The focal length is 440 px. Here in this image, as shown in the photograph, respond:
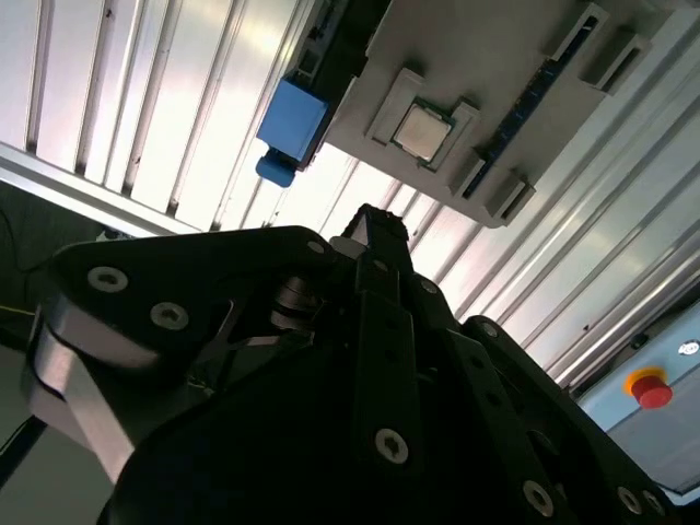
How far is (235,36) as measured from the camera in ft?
0.997

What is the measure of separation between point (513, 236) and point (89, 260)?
355 millimetres

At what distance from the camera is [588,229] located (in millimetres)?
367

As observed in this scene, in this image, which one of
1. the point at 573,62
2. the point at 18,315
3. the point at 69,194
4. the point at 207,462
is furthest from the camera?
the point at 18,315

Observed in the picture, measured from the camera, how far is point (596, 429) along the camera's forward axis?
3.69 inches

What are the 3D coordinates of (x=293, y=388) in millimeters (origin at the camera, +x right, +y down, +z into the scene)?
(-9, 22, 75)

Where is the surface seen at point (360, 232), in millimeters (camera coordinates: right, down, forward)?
(4, -10, 153)

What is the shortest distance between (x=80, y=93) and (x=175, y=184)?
0.095m

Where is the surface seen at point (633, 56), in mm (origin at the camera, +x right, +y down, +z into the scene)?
(183, -130, 274)

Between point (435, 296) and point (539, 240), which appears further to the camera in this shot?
point (539, 240)

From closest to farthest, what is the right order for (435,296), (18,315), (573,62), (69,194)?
1. (435,296)
2. (573,62)
3. (69,194)
4. (18,315)

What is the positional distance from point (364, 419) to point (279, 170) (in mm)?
134

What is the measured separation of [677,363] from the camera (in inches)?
15.12

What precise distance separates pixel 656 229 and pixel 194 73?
1.292 ft

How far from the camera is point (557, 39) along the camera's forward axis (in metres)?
0.278

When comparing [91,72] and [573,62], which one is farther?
[91,72]

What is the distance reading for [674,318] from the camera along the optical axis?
1.246 feet

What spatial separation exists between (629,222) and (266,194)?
30.6 centimetres

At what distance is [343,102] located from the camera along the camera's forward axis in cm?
18.3

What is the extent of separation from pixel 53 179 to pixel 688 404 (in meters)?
0.622

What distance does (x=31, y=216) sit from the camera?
4.363ft

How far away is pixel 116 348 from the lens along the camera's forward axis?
6.7 cm

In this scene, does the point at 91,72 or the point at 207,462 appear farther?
the point at 91,72
